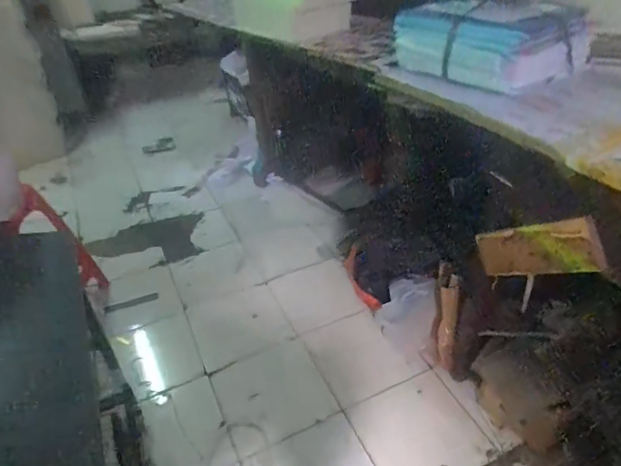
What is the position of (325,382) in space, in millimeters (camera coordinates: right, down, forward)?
(44, 434, 1292)

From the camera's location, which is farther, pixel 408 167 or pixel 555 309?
pixel 408 167

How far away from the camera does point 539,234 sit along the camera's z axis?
81.7 cm

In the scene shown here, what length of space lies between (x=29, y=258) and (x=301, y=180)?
1119 millimetres

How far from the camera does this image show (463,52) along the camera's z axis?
848mm

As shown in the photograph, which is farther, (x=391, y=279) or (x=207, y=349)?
(x=207, y=349)

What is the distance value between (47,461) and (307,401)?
0.612 meters

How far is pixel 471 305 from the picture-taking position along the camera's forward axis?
1.165 metres

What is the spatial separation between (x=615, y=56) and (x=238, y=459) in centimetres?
124.1

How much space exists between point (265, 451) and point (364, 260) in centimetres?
60.1

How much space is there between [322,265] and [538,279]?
71.9 cm

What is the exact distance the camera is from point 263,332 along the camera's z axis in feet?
5.016

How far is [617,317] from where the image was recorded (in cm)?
96.2

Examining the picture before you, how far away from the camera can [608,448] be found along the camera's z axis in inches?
37.67

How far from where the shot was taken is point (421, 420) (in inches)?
46.82

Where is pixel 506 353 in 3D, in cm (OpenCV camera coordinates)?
(51.1, 31.5, 113.4)

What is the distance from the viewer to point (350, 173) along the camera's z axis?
1877 mm

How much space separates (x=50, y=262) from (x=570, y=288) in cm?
131.4

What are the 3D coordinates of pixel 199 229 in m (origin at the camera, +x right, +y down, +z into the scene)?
(-0.466, -0.014, 1.914)

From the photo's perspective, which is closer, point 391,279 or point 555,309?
point 555,309

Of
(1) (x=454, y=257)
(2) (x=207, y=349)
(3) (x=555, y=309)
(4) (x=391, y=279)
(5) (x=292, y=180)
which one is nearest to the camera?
(3) (x=555, y=309)

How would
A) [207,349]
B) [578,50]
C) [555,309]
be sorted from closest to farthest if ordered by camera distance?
[578,50] < [555,309] < [207,349]

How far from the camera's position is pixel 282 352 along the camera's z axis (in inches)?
54.42
